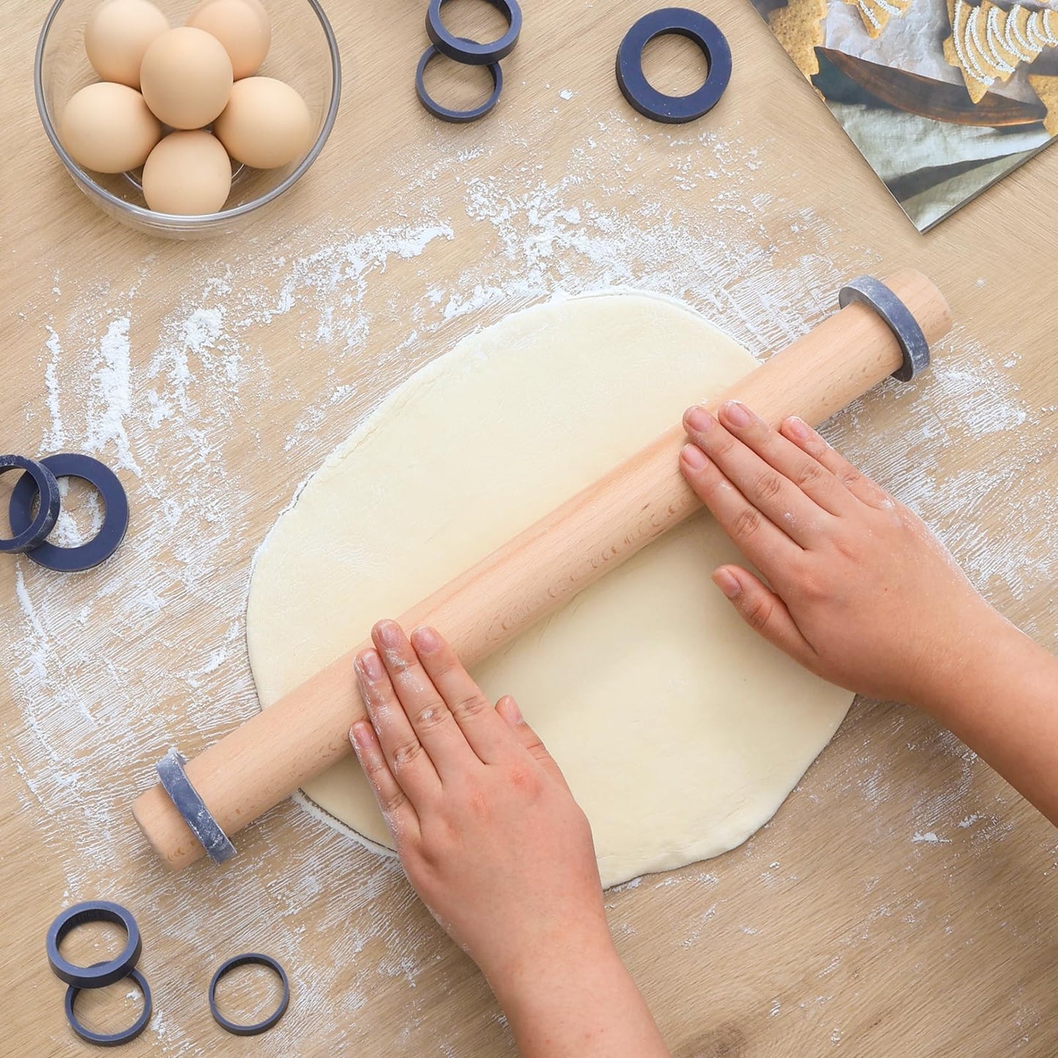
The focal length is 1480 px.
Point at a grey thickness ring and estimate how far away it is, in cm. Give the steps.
Position in the image: (192, 807)
Opposite edges: (163, 756), (225, 859)
Span in pixels = √((225 - 163)² + (859 - 756)²) = 120 px
True span ≈ 5.2 cm
Distance = focal length · true span / span in pixels = 1480 · 5.2 / 120 = 64.1 cm
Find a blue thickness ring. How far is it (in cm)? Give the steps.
Position in the image: (109, 518)
Opposite edges: (62, 453), (85, 570)
Span in pixels = √((85 - 62)² + (570 - 453)²) = 119 px
True span ≈ 5.6 cm
Distance = focal length · true span / span in pixels = 1480 · 5.6 / 119 = 69.6 cm
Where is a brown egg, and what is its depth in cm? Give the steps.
Position in the image: (187, 77)
Opposite edges: (185, 25), (187, 128)
Span in pixels = √((187 - 185)² + (128 - 25)²) = 103 px
True span ≈ 4.5 cm
Distance = focal length · true span / span in pixels = 1480 · 4.5 / 103 = 64.7 cm
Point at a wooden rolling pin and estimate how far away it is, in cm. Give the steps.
Position in the image: (532, 575)
Opposite edges: (151, 841), (932, 289)
Span in pixels = √((932 - 151)² + (841 - 289)²) = 956 px
True span ≈ 42.3 cm
Distance = focal length · true span / span in pixels = 1480 · 42.3 / 956 = 65.5 cm
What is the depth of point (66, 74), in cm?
69.6
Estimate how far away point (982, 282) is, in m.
0.74
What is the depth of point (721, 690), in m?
0.69
